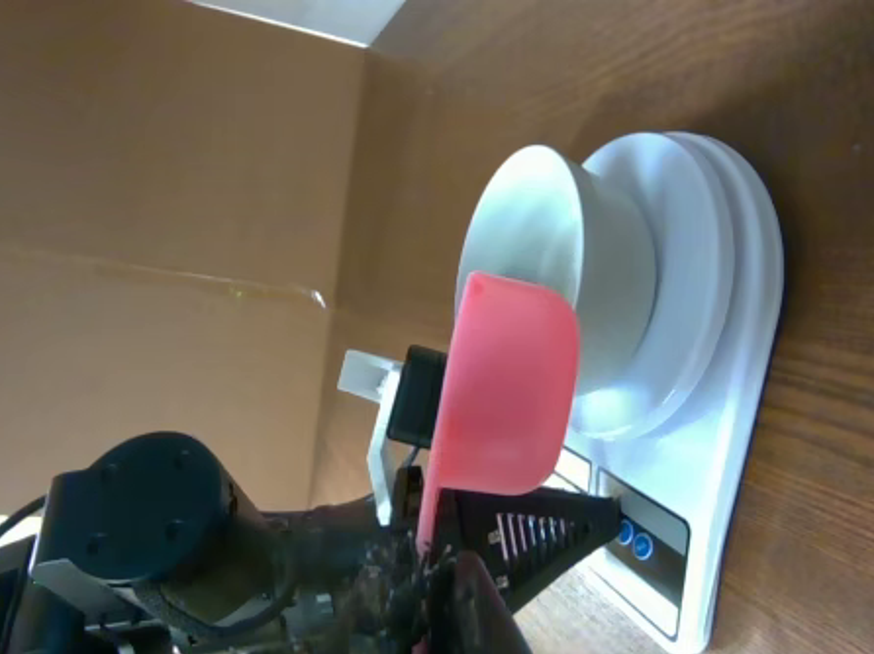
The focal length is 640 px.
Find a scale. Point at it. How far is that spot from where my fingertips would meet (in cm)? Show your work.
Where the fingertips would meet: pixel (435, 584), depth ≈ 9.5 cm
Scale: pixel (653, 453), depth ≈ 27.9 cm
Ahead = object depth − fingertip depth = 27.9 − 9.5 = 18.4 cm
Right of the fingertips ≈ 9.5 cm
Down from the fingertips ≈ 1.0 cm
Total distance = √(ahead² + right² + down²) = √(18.4² + 9.5² + 1.0²) = 20.7 cm
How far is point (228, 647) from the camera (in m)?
0.254
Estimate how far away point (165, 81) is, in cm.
95.8
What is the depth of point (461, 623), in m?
0.068
